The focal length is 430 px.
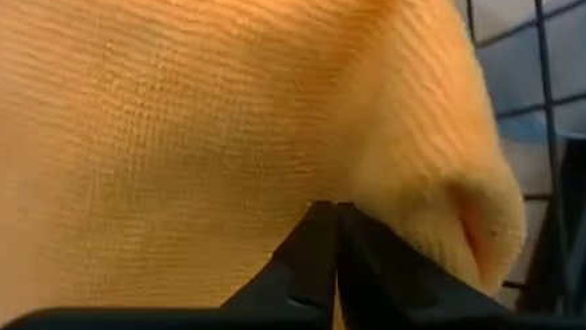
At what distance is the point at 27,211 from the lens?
0.109 metres

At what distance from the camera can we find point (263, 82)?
10.1cm

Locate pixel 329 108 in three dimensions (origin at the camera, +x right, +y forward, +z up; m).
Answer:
(0.009, 0.104, 0.014)

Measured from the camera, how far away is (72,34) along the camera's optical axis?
9.9 cm

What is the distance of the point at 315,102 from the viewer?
10.4cm

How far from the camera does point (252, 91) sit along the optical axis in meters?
0.102

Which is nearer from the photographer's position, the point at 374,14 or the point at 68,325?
the point at 68,325

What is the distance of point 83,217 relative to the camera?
0.355 feet

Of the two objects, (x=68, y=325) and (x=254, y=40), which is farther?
(x=254, y=40)

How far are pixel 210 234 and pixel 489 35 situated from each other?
0.164 m

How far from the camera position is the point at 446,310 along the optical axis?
0.192 ft

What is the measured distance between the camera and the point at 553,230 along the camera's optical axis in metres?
0.188

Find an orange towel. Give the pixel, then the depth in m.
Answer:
(163, 100), 0.101 m

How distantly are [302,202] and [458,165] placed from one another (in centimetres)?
4.3

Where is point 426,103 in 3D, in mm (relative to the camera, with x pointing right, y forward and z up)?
(27, 86, 12)

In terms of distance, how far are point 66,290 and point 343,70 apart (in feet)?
0.297

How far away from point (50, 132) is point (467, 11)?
0.181m
